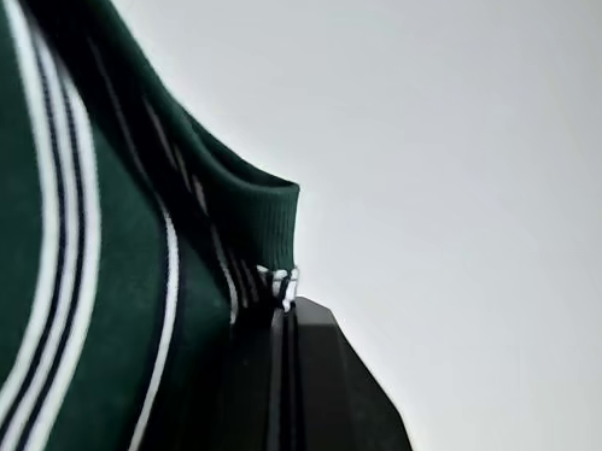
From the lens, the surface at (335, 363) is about 6 centimeters away.
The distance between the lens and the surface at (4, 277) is 11 centimeters.
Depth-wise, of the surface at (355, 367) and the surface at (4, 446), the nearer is the surface at (355, 367).
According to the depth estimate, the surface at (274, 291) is 8 centimeters from the camera.
